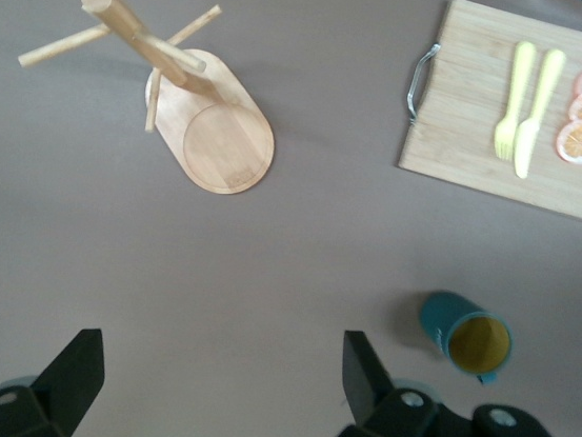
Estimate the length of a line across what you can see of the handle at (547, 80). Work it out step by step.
True size ≈ 9.5 cm
Opposite edges: (534, 120), (558, 50)
Apparent size = √((558 - 534)² + (120 - 50)²) = 74 px
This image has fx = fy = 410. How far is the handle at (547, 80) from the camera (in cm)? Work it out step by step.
Depth = focal length × true size / apparent size = 410 × 9.5 / 74 = 52.6 cm
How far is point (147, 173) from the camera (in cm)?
59.9
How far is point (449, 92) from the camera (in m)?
0.557
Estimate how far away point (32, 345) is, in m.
0.627
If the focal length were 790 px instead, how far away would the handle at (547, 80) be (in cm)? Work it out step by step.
Depth = focal length × true size / apparent size = 790 × 9.5 / 74 = 101.4 cm
